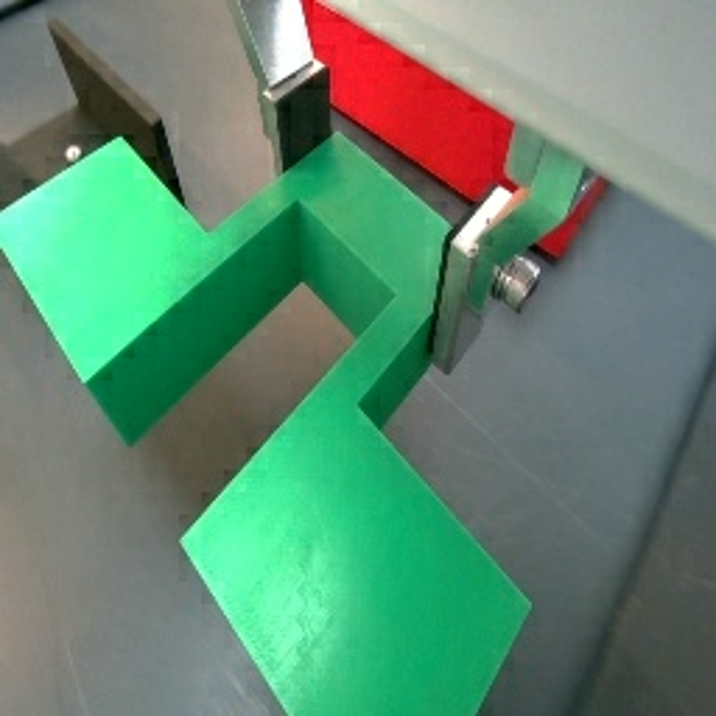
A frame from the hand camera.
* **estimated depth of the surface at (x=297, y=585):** 9.7 centimetres
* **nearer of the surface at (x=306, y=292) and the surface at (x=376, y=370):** The surface at (x=376, y=370)
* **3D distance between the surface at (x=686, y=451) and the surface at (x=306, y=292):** 19.1 centimetres
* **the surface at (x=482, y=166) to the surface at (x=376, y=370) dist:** 17.1 centimetres
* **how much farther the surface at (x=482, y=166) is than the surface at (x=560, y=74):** 19.2 centimetres
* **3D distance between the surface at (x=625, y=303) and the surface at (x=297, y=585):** 22.8 centimetres
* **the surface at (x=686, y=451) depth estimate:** 19.3 centimetres
